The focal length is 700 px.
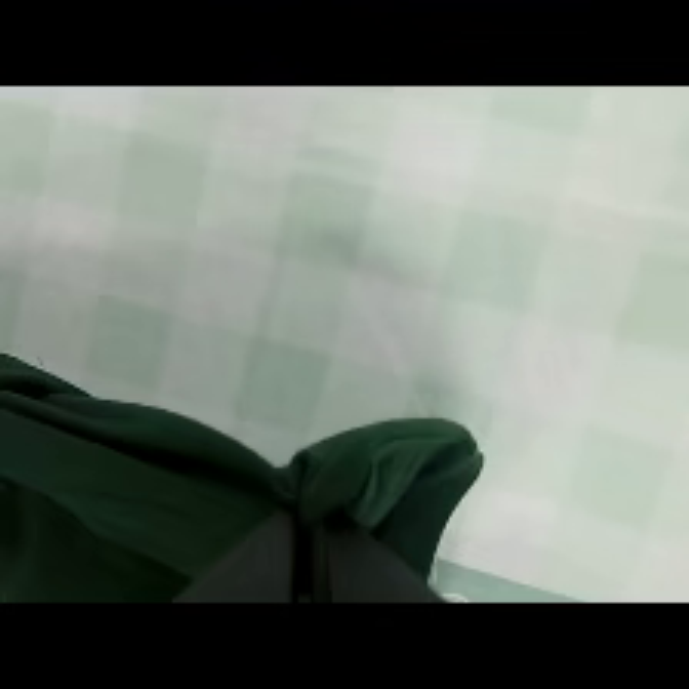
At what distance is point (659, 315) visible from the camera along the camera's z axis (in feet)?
1.004

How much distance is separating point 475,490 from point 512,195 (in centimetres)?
13.4

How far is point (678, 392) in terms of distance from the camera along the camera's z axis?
0.307m

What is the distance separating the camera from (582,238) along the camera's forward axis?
30.9 centimetres

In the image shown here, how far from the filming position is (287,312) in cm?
33.4

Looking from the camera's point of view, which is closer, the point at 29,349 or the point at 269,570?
the point at 269,570

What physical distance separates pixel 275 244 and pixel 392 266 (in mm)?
56

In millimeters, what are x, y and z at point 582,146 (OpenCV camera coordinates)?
(123, -103, 306)

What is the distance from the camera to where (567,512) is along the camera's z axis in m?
0.318

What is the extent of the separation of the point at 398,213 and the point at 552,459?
0.131 metres

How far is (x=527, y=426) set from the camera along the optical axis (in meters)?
0.319

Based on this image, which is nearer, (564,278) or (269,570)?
(269,570)

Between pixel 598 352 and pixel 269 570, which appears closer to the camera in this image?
pixel 269 570

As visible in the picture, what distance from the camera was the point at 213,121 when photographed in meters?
0.332

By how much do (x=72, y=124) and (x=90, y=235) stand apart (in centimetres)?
5.4

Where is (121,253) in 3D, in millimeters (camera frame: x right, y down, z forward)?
(-87, -64, 345)

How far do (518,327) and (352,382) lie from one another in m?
0.079

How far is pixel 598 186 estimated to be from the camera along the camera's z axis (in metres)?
0.306

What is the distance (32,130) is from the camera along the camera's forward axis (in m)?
0.347

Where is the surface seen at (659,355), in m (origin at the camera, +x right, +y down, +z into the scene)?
(0.156, -0.013, 0.307)

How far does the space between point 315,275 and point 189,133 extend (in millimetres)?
90
